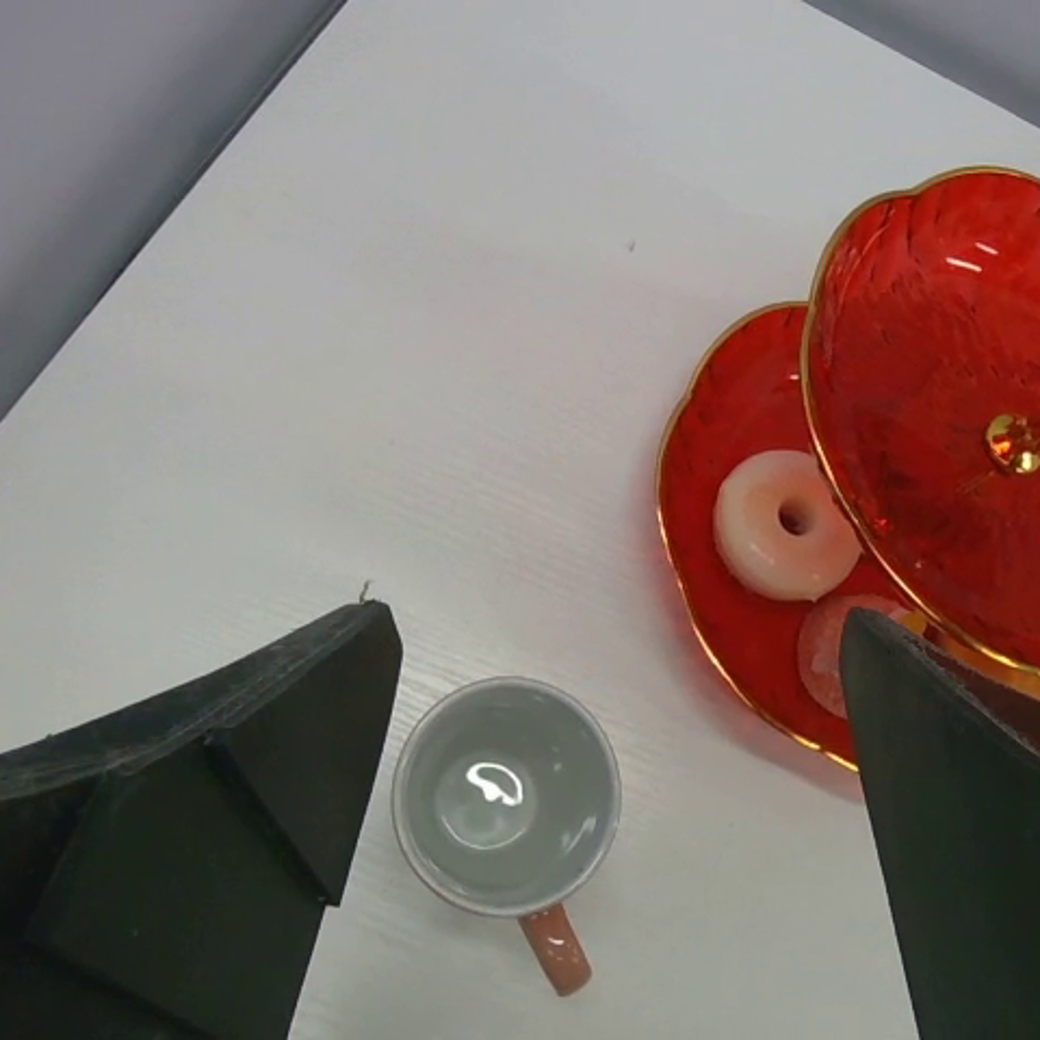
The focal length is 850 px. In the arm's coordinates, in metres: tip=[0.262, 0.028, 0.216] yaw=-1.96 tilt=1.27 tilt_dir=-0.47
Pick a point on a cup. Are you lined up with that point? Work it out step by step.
Cup: at (508, 778)
Where the gripper would land if lowered straight down: (527, 726)
Offset right in the image ≈ -0.002 m
Offset up in the image ≈ -0.015 m
Image right, in the arm's axes = (cos(yaw), sin(yaw)) = (cos(-1.96), sin(-1.96)) = (-0.379, -0.925)
Image up, in the arm's axes = (-sin(yaw), cos(yaw)) = (0.925, -0.379)
Move = offset right × image right + offset up × image up = -0.002 × (-0.379, -0.925) + (-0.015) × (0.925, -0.379) = (-0.013, 0.008) m
Target = tip + move = (0.262, 0.028) + (-0.013, 0.008) = (0.249, 0.036) m
Length of the move = √((-0.013)² + 0.008²) = 0.015 m
Lined up (within 0.02 m)? 0.015 < 0.02, so yes
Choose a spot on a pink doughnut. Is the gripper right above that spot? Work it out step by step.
Pink doughnut: at (787, 540)
Where the gripper would land if lowered straight down: (527, 726)
Offset right in the image ≈ 0.113 m
Offset up in the image ≈ 0.089 m
Image right, in the arm's axes = (cos(yaw), sin(yaw)) = (cos(-1.96), sin(-1.96)) = (-0.379, -0.925)
Image up, in the arm's axes = (-sin(yaw), cos(yaw)) = (0.925, -0.379)
Move = offset right × image right + offset up × image up = 0.113 × (-0.379, -0.925) + 0.089 × (0.925, -0.379) = (0.039, -0.138) m
Target = tip + move = (0.262, 0.028) + (0.039, -0.138) = (0.301, -0.110) m
Length of the move = √(0.039² + (-0.138)²) = 0.143 m
Lined up (within 0.02 m)? 0.143 ≥ 0.02, so no
